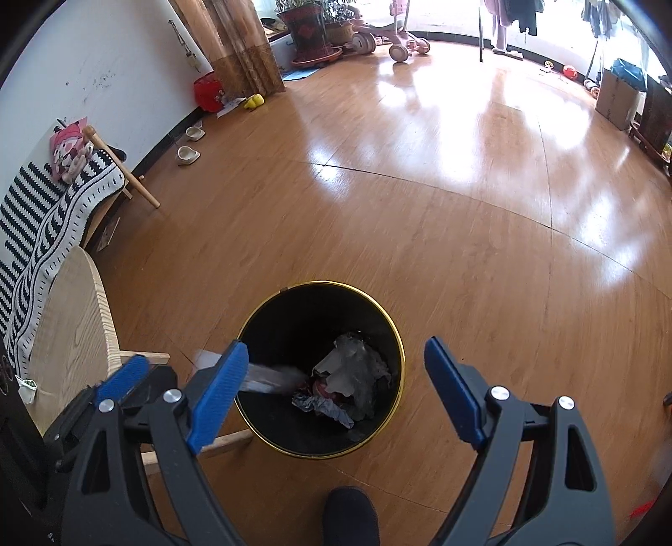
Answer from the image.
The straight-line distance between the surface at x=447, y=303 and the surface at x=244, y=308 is 0.524 m.
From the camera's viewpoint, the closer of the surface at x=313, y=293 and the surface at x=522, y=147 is the surface at x=313, y=293.
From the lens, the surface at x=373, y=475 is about 0.413 m away.
